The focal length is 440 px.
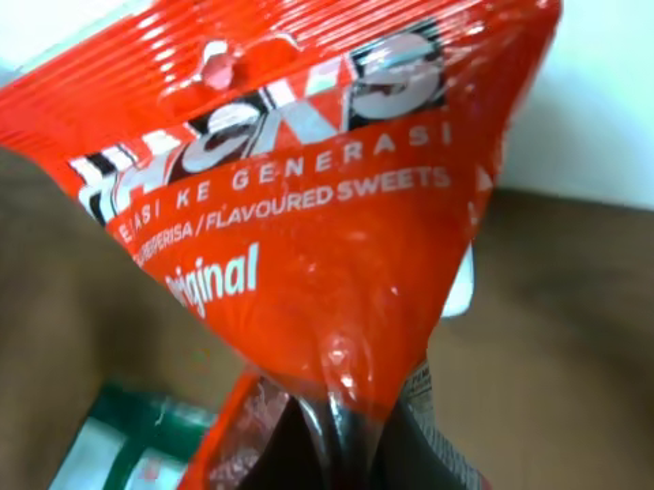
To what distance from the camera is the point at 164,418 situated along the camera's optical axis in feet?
1.28

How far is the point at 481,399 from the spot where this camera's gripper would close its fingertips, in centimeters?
31.9

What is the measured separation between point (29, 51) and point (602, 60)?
52.8 cm

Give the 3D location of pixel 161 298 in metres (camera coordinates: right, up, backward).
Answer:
(-0.165, -0.054, -0.444)

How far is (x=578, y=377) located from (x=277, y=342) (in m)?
0.37

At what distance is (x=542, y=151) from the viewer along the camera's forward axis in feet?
1.29

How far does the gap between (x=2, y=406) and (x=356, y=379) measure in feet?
1.60

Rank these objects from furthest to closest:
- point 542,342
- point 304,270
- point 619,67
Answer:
point 542,342 > point 619,67 > point 304,270

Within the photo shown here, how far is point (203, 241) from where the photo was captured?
0.362ft

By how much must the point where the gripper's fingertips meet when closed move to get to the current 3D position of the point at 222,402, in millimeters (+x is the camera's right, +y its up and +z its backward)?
(-95, -107, -304)

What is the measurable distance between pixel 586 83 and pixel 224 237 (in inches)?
12.71

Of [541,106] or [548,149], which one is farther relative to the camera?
[548,149]

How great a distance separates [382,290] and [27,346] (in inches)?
19.09

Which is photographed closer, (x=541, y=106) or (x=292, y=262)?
(x=292, y=262)

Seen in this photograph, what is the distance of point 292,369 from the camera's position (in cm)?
8.1

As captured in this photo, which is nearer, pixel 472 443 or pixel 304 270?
pixel 304 270

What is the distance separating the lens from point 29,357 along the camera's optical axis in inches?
17.34

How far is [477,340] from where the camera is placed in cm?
38.9

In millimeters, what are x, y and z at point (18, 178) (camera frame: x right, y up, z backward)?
(-366, 78, -528)

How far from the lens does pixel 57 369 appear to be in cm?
43.1

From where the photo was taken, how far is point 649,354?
1.198 ft

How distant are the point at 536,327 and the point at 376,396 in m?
0.36

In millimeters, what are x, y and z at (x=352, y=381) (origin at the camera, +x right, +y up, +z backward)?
(4, -23, -75)

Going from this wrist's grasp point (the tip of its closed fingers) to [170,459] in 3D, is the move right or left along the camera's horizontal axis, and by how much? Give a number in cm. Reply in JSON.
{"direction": "left", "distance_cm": 13.1}

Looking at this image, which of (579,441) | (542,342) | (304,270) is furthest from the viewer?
(542,342)

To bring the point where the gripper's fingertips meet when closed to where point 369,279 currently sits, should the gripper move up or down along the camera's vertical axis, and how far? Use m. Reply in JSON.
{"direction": "up", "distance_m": 0.028}

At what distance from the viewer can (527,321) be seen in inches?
15.33
